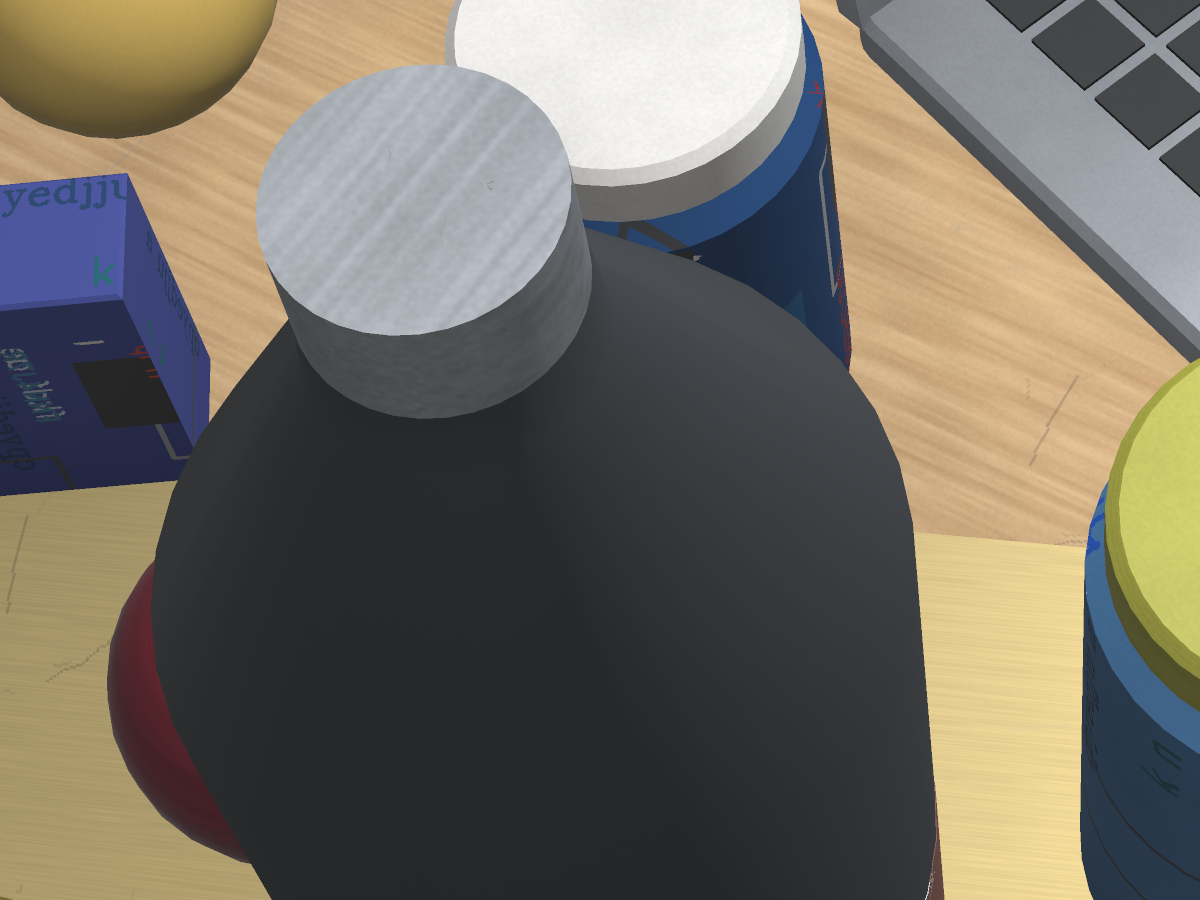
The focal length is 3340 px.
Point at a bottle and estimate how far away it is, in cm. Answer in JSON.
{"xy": [536, 550], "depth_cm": 33.4}
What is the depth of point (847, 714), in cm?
36.4
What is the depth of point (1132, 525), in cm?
48.4
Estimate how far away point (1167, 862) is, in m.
0.533
